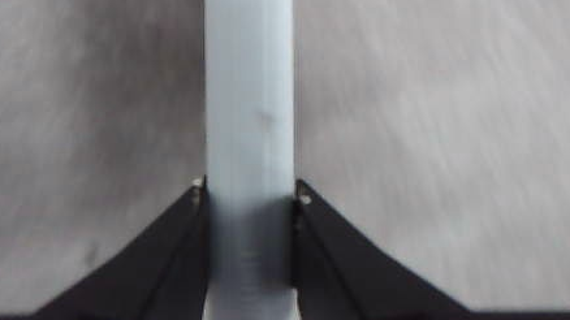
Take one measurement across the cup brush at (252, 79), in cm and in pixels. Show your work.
True span: about 1.7 cm
Endpoints: (205, 80), (293, 79)
Span in pixels = sqrt((293 - 205)^2 + (80 - 79)^2) = 88 px
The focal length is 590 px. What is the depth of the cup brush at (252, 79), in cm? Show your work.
Distance = focal length * true span / span in pixels = 590 * 1.7 / 88 = 11.4 cm
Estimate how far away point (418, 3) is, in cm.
29.1
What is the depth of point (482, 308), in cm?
24.9
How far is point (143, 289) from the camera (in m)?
0.09
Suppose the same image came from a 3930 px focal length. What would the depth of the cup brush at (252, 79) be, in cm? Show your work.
Distance = focal length * true span / span in pixels = 3930 * 1.7 / 88 = 75.9 cm
